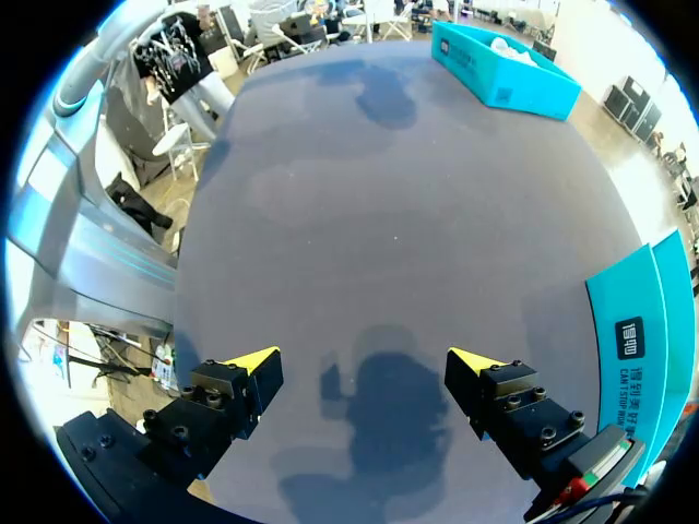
The 3D distance between point <367, 181> and point <398, 305> comes to 0.18 m.
Measured point to point, point <356, 287> and point <225, 213> are 0.26 m apart.
Of point <462, 444> and point <323, 201>, the one nearer the lens is point <462, 444>.
Point <332, 381> has a depth from the camera of 0.23 m.
